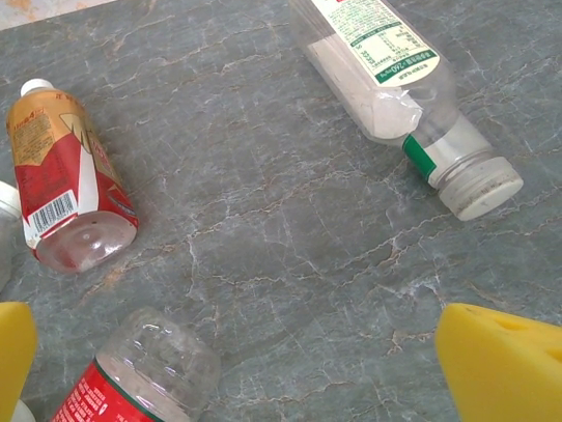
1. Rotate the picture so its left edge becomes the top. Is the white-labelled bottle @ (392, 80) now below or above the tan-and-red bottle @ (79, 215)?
Below
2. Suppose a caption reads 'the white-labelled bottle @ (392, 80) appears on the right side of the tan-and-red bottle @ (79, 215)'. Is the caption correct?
Yes
